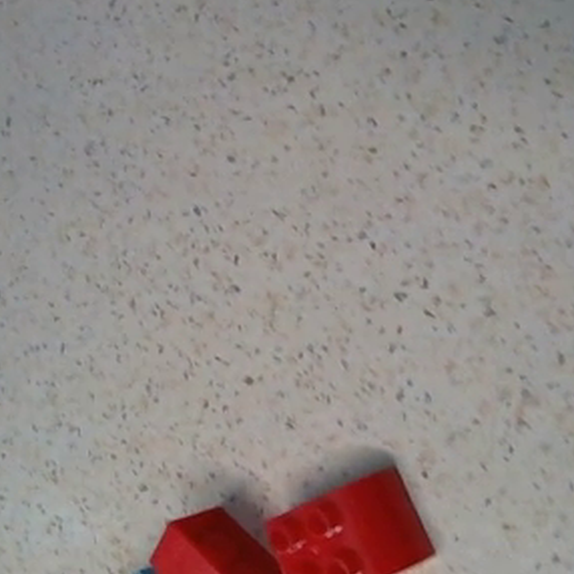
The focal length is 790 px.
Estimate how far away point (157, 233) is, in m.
0.34
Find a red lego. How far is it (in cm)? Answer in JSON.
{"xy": [354, 536], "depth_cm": 25.7}
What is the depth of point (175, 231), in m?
0.34
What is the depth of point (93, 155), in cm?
37.2
